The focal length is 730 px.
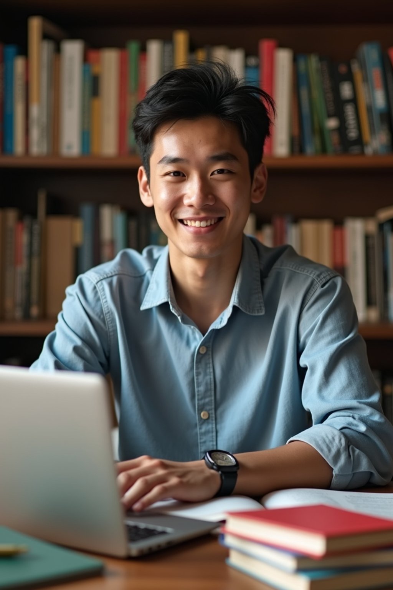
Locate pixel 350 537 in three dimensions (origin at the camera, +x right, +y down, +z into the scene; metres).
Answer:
(0.15, 0.23, 0.70)

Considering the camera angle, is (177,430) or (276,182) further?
(276,182)

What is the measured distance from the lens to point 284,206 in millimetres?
2453

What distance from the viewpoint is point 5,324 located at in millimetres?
2219

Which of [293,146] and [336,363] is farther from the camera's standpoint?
[293,146]

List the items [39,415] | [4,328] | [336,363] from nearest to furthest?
[39,415], [336,363], [4,328]

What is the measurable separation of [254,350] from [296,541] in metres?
0.83

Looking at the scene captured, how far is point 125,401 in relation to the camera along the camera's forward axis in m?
1.50

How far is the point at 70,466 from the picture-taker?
77 centimetres

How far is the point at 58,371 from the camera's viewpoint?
54.1 inches

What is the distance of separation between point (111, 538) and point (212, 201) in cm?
86

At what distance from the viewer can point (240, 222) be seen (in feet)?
5.03

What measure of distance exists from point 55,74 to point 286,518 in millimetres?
1842

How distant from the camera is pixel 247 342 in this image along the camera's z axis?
4.98 feet

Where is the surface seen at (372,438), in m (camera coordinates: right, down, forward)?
(0.29, 0.24, 1.22)

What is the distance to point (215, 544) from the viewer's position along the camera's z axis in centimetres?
85

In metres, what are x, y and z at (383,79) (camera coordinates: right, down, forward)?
(0.56, -0.65, 2.21)

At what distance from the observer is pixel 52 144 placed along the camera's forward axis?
226 centimetres

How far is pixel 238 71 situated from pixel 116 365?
1114 mm

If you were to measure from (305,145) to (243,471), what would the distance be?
1.38 m

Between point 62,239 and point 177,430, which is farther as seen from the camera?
point 62,239

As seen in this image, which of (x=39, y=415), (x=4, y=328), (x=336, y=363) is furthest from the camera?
(x=4, y=328)

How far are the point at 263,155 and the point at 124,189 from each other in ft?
1.79
